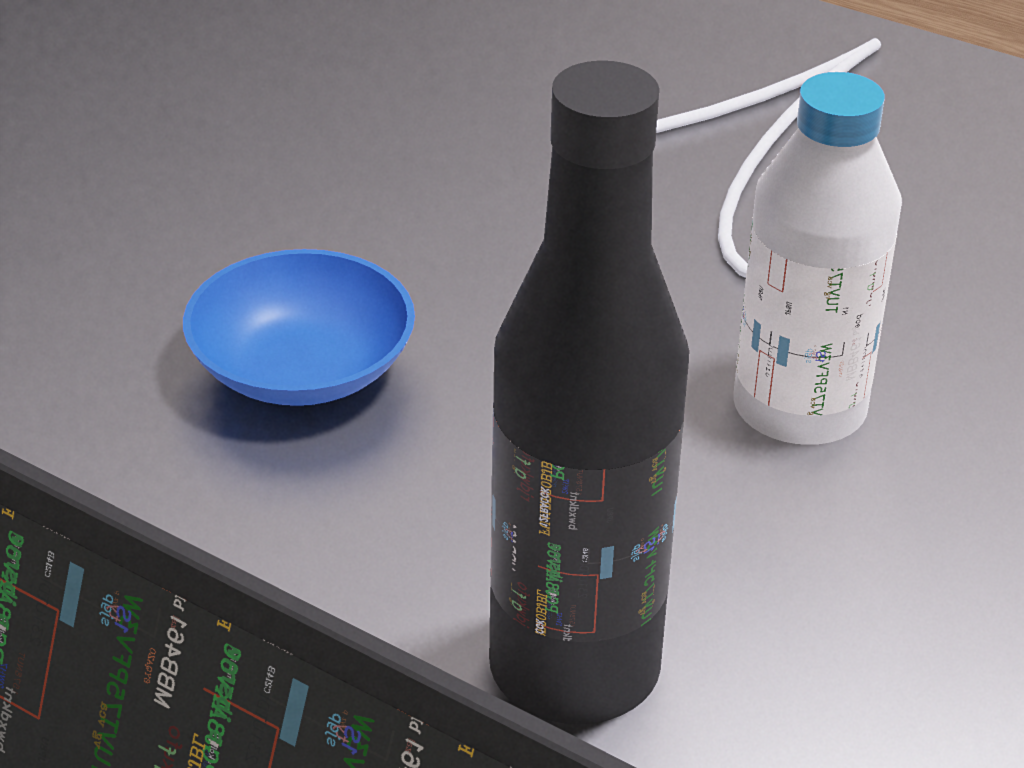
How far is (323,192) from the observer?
956 mm

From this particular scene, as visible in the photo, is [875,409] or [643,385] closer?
[643,385]

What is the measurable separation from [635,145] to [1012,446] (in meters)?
0.30

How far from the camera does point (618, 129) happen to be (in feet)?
1.91

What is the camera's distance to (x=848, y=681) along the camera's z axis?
73.1cm

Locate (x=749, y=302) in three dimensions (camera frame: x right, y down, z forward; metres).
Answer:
(0.091, -0.031, 0.808)

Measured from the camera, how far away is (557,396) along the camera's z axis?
627mm

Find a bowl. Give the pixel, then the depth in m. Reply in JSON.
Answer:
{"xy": [299, 325], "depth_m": 0.874}

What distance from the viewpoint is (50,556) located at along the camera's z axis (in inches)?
19.14

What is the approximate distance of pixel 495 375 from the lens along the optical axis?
2.130 feet

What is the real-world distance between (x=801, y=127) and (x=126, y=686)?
0.38m

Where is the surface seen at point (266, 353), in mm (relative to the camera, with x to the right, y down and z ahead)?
(-100, -12, 859)

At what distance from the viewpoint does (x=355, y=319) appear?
872mm

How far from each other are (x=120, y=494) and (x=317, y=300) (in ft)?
0.42

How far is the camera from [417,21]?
1076 mm

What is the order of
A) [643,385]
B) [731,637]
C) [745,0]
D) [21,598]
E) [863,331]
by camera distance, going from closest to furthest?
[21,598]
[643,385]
[731,637]
[863,331]
[745,0]

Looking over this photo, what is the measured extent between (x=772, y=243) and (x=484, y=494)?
0.471 feet

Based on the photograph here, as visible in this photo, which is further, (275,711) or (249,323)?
(249,323)
